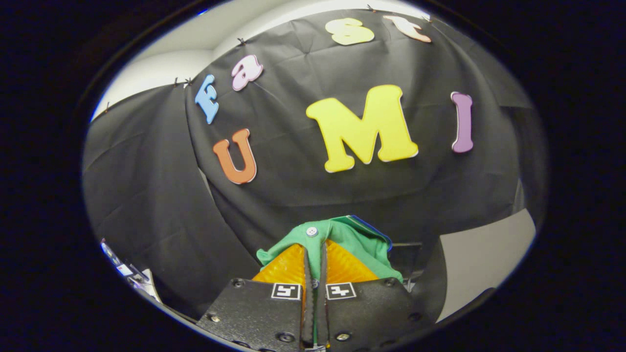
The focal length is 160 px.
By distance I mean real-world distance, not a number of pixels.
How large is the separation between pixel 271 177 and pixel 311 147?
25.9 centimetres

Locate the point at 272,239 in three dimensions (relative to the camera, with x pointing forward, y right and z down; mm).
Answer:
(918, -290, 463)

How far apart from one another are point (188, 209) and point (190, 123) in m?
0.65

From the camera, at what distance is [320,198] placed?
685 millimetres

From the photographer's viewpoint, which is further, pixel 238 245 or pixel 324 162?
pixel 238 245

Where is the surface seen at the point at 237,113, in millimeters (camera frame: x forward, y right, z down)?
(643, -395, -362)

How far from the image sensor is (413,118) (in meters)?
0.44

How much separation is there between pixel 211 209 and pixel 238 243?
1.086 ft

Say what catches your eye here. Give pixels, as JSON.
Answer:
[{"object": "small pale button", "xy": [312, 231]}, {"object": "green garment", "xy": [352, 240]}]

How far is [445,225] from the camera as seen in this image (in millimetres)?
559

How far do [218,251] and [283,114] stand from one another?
3.295 feet

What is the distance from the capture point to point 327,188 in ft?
2.15

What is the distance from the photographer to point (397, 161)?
0.53 meters

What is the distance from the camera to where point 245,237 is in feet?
3.10

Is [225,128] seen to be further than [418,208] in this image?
Yes

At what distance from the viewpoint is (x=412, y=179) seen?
541 mm

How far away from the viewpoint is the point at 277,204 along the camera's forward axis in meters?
0.77

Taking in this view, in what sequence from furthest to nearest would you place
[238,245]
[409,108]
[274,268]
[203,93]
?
[238,245]
[203,93]
[409,108]
[274,268]
